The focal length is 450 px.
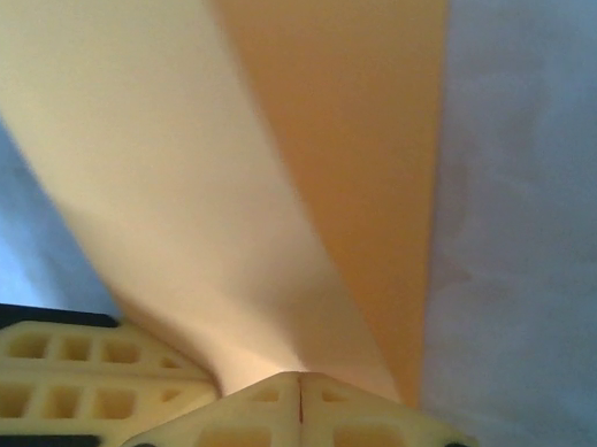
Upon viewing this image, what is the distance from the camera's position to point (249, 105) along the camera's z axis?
3.12 inches

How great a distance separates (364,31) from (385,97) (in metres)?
0.010

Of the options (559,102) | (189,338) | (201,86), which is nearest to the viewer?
(559,102)

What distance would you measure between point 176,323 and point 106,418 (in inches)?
1.16

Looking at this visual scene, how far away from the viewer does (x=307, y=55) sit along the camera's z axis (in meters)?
0.070

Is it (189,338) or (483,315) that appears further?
(189,338)

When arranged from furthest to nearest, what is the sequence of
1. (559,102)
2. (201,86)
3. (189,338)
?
(189,338), (201,86), (559,102)

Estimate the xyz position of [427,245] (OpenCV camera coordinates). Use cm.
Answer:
(2.3, 0.4, 7.9)

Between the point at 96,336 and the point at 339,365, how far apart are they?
0.077 meters

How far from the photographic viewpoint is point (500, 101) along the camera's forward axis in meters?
0.066

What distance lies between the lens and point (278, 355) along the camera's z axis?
107 mm

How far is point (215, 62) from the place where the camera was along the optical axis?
8.0 centimetres

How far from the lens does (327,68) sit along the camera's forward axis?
0.070 meters

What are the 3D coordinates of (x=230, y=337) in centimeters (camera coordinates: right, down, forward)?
(-1.7, 2.9, 11.6)

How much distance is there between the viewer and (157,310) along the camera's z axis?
5.14 inches

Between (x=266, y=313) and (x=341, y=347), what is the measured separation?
0.062 ft

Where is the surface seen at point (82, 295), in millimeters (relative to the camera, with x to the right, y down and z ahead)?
(-83, 28, 172)

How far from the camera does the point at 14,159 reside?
17.1cm

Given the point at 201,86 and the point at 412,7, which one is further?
the point at 201,86

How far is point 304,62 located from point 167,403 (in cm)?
9.3

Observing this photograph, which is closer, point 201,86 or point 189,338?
point 201,86

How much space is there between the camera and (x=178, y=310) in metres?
0.124
